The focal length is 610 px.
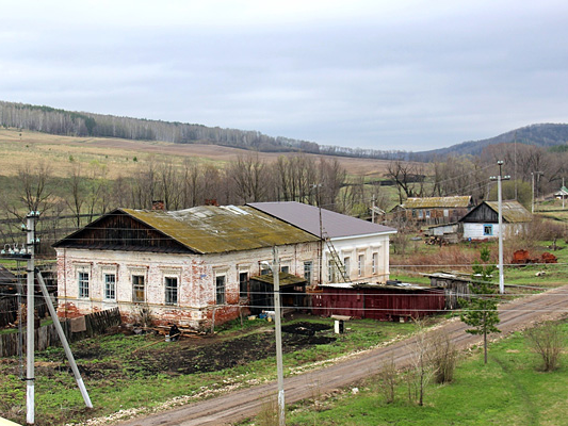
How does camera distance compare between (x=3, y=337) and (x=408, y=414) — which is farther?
(x=3, y=337)

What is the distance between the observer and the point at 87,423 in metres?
18.8

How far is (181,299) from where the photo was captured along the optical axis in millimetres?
32047

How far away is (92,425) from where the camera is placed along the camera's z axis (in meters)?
18.6

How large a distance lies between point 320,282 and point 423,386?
21.3m

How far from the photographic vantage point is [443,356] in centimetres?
2189

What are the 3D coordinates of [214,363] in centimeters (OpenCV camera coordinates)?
(-292, 636, 2579)

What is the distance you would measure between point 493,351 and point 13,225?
61.3m

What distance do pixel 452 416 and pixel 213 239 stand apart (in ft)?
61.5

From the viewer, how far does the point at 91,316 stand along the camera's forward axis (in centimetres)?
3146

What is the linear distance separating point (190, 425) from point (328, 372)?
7.20 meters

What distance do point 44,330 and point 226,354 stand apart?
8.52 metres

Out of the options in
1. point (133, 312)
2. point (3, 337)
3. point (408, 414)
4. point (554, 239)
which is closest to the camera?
point (408, 414)

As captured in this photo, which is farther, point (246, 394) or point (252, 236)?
point (252, 236)

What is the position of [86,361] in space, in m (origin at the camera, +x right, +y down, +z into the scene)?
(-8.48, 6.40, 26.43)

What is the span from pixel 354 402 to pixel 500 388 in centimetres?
542

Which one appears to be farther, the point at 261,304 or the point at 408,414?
the point at 261,304

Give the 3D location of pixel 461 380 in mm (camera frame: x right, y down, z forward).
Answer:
(6584, 6210, 22423)

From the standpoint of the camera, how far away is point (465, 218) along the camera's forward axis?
247 feet

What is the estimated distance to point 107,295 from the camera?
3492 cm

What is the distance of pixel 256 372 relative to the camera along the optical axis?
79.9 ft

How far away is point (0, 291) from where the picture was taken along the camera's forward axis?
4061 cm

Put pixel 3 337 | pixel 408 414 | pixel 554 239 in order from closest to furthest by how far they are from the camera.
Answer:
pixel 408 414
pixel 3 337
pixel 554 239
